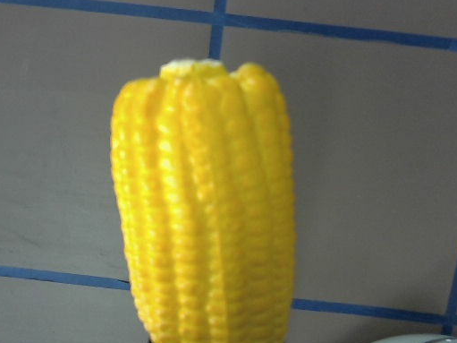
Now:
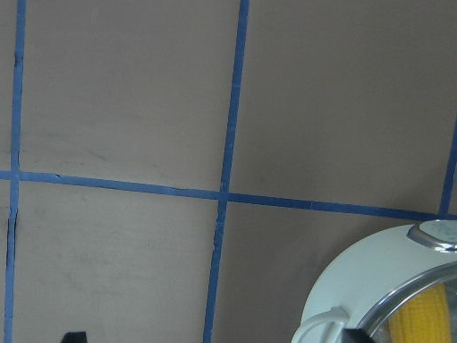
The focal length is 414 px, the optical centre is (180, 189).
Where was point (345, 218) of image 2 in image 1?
[334, 320]
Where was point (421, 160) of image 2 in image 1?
[426, 252]
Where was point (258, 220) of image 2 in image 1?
hidden
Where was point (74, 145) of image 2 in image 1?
[0, 228]
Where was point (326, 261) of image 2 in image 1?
out of view
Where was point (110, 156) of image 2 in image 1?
[45, 241]
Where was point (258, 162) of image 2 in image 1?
hidden
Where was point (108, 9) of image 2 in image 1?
[41, 62]
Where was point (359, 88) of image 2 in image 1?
[353, 165]
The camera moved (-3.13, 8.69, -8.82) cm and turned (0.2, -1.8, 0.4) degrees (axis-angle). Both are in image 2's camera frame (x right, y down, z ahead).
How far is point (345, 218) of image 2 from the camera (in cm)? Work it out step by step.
Match in image 1: (334, 320)
Lens distortion: small
Corrected for the turn = (334, 320) rotated by (-0.2, 1.8, -0.4) degrees = (350, 322)
Disparity in y = 322 - 218 = 104 px
Pixels from centre = 322 - 189 = 133 px
Depth = (focal length * move down - pixels from centre * move ahead) / disparity = (414 * 8.69 - 133 * (-8.82)) / 104 = (3597.66 - (-1173.06)) / 104 = 4770.72 / 104 = 45.9 cm
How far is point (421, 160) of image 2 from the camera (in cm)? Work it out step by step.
Match in image 1: (426, 252)
Lens distortion: small
Corrected for the turn = (426, 252) rotated by (-0.2, 1.8, -0.4) degrees = (445, 253)
Disparity in y = 253 - 160 = 93 px
Pixels from centre = 253 - 189 = 64 px
Depth = (focal length * move down - pixels from centre * move ahead) / disparity = (414 * 8.69 - 64 * (-8.82)) / 93 = (3597.66 - (-564.48)) / 93 = 4162.14 / 93 = 44.8 cm
